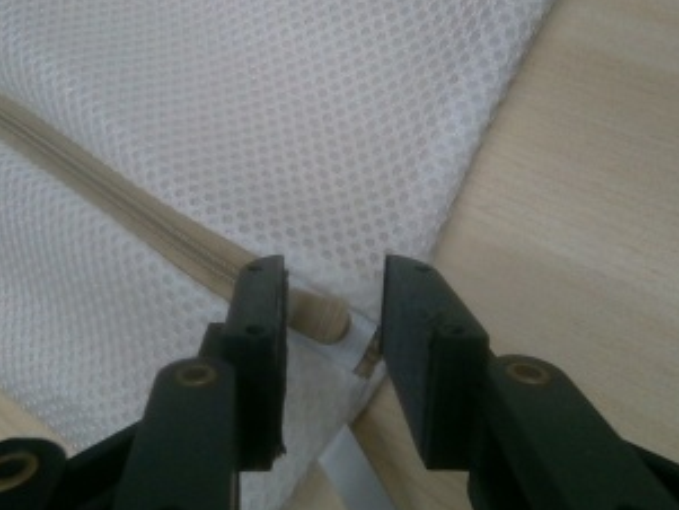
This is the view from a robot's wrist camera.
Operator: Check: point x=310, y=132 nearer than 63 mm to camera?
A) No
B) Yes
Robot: A
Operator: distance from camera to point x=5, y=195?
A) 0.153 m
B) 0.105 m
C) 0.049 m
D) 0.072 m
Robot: A
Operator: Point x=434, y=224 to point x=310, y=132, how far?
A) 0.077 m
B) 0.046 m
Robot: B
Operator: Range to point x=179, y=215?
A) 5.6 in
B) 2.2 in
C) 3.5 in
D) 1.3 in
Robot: A
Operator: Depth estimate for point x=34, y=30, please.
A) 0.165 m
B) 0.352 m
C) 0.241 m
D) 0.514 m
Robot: A
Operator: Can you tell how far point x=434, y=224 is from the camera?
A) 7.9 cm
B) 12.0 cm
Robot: B
